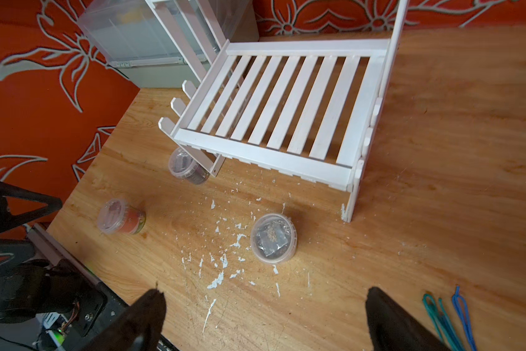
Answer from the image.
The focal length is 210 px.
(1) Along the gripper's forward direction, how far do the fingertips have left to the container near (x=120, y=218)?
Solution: 283 millimeters
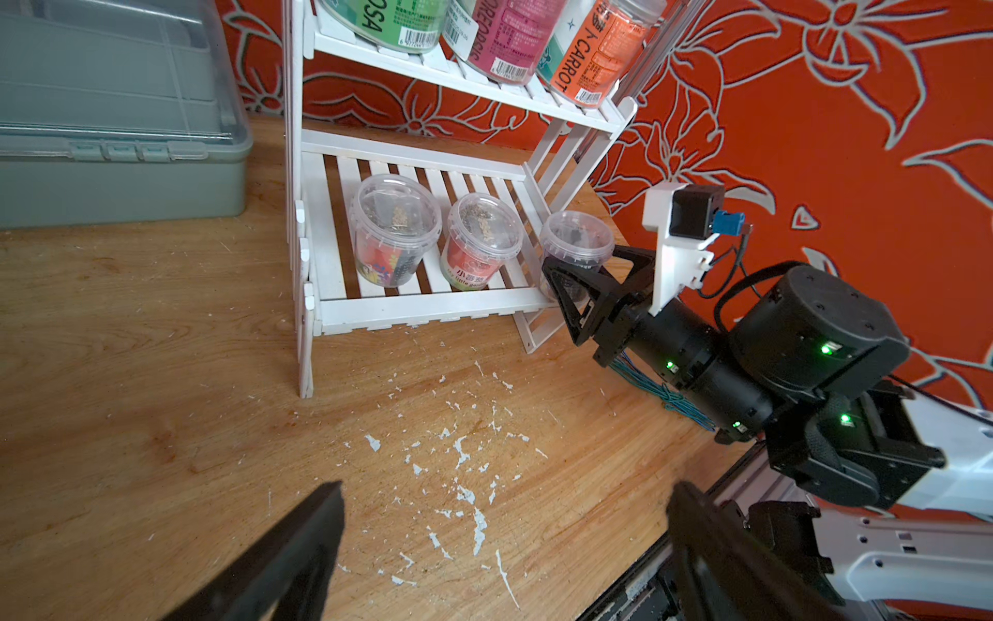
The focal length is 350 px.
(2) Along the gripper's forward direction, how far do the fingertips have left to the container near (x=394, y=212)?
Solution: 213 millimeters
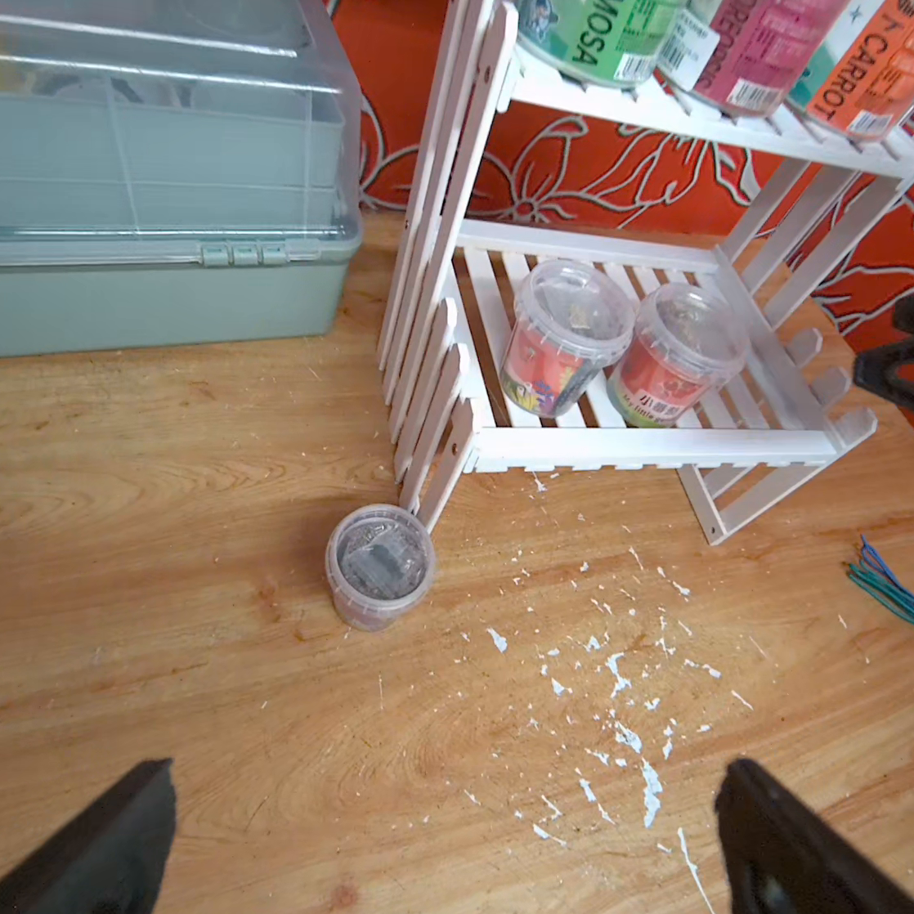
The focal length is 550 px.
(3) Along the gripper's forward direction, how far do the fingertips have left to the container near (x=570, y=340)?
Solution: 231 millimeters
